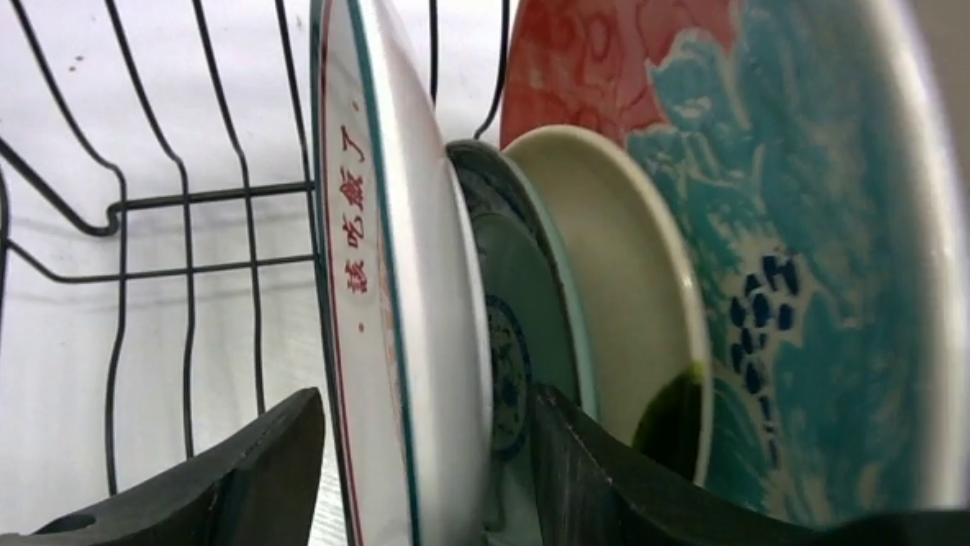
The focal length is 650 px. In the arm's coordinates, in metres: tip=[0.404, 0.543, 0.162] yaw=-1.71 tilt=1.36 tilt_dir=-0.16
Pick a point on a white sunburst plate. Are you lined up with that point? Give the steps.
White sunburst plate: at (405, 299)
Going straight down, the gripper lands at: (426, 403)
Offset right in the image ≈ -0.005 m
Offset up in the image ≈ -0.008 m (as if seen from straight overhead; perspective puts the point's pixel above the landing spot)
Image right, in the arm's axes = (cos(yaw), sin(yaw)) = (cos(-1.71), sin(-1.71)) = (-0.139, -0.990)
Image up, in the arm's axes = (-sin(yaw), cos(yaw)) = (0.990, -0.139)
Move = offset right * image right + offset up * image up = -0.005 * (-0.139, -0.990) + (-0.008) * (0.990, -0.139) = (-0.007, 0.006) m
Target = tip + move = (0.404, 0.543) + (-0.007, 0.006) = (0.397, 0.549) m
Length of the move = sqrt((-0.007)^2 + 0.006^2) = 0.009 m
Lined up (within 0.02 m)? 0.009 < 0.02, so yes
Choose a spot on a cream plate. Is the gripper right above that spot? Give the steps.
Cream plate: at (618, 291)
Going straight down, the gripper lands at: (426, 403)
Offset right in the image ≈ 0.047 m
Offset up in the image ≈ 0.030 m
Image right, in the arm's axes = (cos(yaw), sin(yaw)) = (cos(-1.71), sin(-1.71)) = (-0.139, -0.990)
Image up, in the arm's axes = (-sin(yaw), cos(yaw)) = (0.990, -0.139)
Move = offset right * image right + offset up * image up = 0.047 * (-0.139, -0.990) + 0.030 * (0.990, -0.139) = (0.023, -0.051) m
Target = tip + move = (0.404, 0.543) + (0.023, -0.051) = (0.427, 0.492) m
Length of the move = sqrt(0.023^2 + (-0.051)^2) = 0.056 m
Lined up (within 0.02 m)? 0.056 >= 0.02, so no
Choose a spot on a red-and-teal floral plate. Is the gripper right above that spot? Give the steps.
Red-and-teal floral plate: at (774, 166)
Going straight down, the gripper lands at: (426, 403)
Offset right in the image ≈ 0.064 m
Offset up in the image ≈ 0.029 m
Image right, in the arm's axes = (cos(yaw), sin(yaw)) = (cos(-1.71), sin(-1.71)) = (-0.139, -0.990)
Image up, in the arm's axes = (-sin(yaw), cos(yaw)) = (0.990, -0.139)
Move = offset right * image right + offset up * image up = 0.064 * (-0.139, -0.990) + 0.029 * (0.990, -0.139) = (0.020, -0.067) m
Target = tip + move = (0.404, 0.543) + (0.020, -0.067) = (0.424, 0.476) m
Length of the move = sqrt(0.020^2 + (-0.067)^2) = 0.070 m
Lined up (within 0.02 m)? 0.070 >= 0.02, so no
